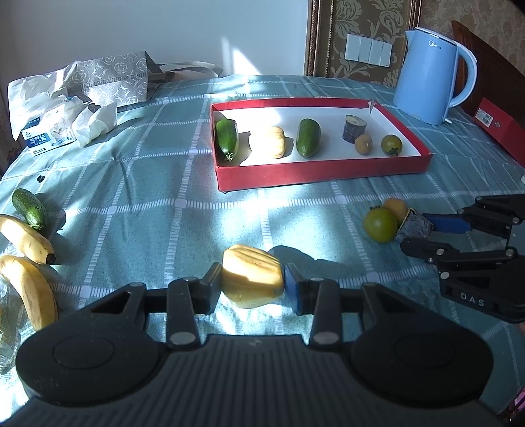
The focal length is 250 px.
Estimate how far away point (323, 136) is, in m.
0.360
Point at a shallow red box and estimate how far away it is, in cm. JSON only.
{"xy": [314, 171], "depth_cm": 27.2}
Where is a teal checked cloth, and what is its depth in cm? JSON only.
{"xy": [137, 183], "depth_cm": 28.3}
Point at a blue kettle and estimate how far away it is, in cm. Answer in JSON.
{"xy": [430, 72], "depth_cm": 39.3}
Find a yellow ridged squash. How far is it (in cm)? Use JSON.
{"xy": [250, 278], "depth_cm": 13.8}
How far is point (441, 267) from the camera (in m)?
0.143
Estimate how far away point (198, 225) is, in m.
0.240
